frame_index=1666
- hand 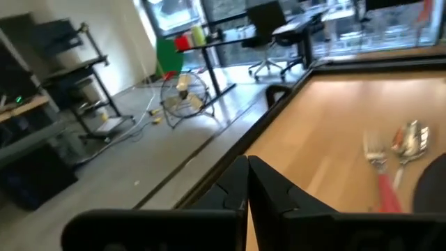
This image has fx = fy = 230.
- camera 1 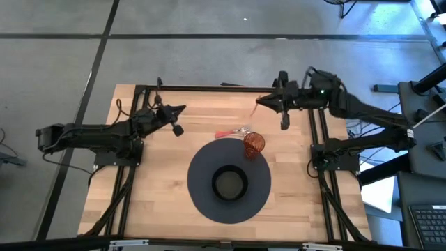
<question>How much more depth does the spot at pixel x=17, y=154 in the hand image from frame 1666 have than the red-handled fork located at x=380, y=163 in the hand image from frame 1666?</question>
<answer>1.78 metres</answer>
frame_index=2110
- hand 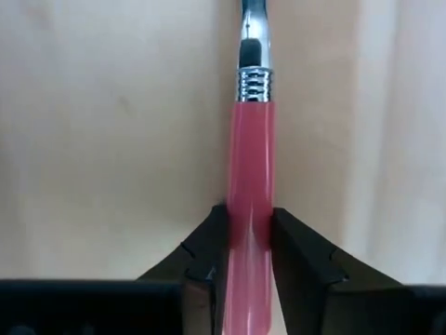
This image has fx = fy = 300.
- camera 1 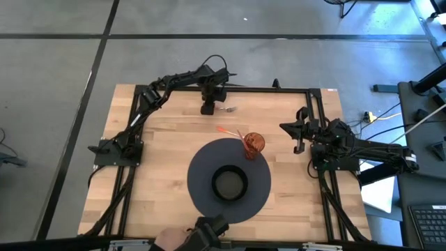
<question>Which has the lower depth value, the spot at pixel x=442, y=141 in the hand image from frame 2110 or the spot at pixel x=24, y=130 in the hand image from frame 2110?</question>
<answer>the spot at pixel x=24, y=130 in the hand image from frame 2110</answer>
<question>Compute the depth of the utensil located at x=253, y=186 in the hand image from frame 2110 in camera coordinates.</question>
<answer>0.09 metres</answer>
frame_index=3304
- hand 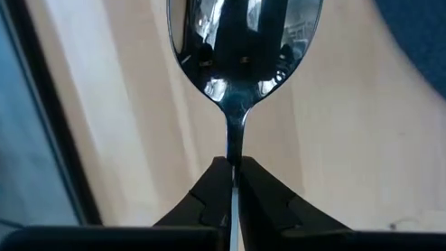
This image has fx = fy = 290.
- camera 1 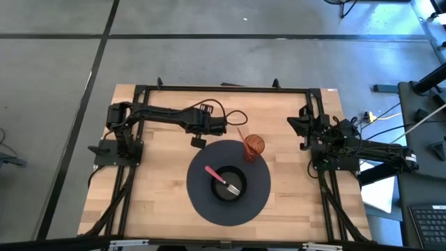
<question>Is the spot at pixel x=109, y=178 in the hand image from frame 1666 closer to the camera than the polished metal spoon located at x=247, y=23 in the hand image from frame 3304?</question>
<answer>no</answer>
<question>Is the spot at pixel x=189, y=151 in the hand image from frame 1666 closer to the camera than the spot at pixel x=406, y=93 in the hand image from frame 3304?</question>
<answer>no</answer>
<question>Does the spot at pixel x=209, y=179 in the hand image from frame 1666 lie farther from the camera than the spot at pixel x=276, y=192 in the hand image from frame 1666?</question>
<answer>yes</answer>
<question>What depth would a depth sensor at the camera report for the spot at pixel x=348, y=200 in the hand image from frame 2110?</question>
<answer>0.10 metres</answer>
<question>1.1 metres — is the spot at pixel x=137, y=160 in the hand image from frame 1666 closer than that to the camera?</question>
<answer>no</answer>
